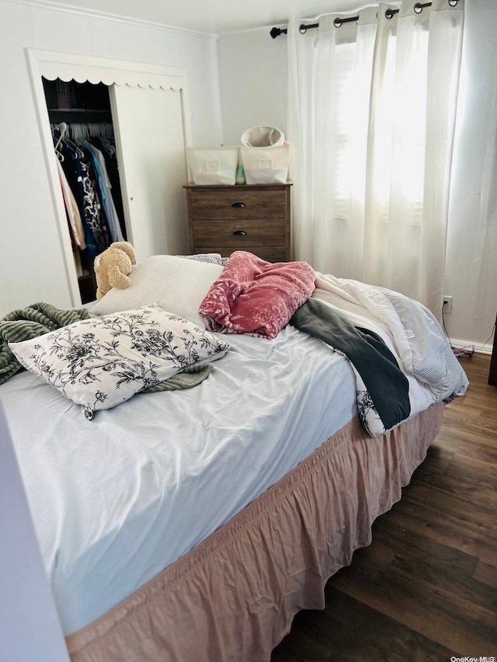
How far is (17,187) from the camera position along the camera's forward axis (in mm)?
2870

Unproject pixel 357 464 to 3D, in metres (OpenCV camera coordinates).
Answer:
(0.38, 0.46, 1.69)

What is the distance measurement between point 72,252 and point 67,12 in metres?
1.41

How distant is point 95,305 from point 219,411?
3.45 feet

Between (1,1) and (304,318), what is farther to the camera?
(1,1)

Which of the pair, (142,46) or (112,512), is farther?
(142,46)

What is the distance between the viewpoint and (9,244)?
9.40 feet

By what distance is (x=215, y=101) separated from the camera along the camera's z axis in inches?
159

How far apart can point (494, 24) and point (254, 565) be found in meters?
3.08

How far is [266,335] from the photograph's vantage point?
5.93 feet

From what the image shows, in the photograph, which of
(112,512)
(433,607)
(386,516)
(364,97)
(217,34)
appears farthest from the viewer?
(217,34)

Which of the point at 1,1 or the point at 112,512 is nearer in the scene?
the point at 112,512

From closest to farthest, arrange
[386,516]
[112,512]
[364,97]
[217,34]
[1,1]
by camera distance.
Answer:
[112,512] < [386,516] < [1,1] < [364,97] < [217,34]

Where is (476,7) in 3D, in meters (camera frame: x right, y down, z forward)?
(1.29, -1.84, 2.79)

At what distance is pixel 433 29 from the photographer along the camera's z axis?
283 cm

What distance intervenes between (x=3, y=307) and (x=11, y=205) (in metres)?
0.60

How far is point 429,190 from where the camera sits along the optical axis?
3.06 m

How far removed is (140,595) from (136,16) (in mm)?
3380

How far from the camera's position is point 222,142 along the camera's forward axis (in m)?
4.19

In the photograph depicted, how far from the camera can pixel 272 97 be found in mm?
3782

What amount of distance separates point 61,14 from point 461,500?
3.32 meters

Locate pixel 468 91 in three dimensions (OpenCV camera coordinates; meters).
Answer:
(1.30, -1.42, 2.91)

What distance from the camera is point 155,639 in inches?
41.5
